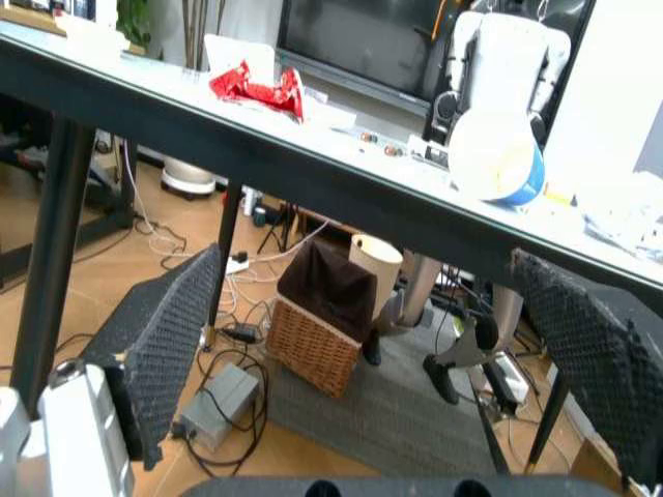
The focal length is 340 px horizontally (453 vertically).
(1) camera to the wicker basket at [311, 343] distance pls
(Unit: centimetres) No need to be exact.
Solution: 111
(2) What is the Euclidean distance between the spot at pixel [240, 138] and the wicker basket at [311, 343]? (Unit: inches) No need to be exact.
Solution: 33
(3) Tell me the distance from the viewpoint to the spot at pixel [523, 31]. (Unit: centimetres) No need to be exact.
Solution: 101
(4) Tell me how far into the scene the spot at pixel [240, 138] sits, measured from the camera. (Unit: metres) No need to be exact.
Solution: 0.32
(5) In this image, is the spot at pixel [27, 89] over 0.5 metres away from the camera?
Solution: no
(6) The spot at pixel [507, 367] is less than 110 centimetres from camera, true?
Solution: no
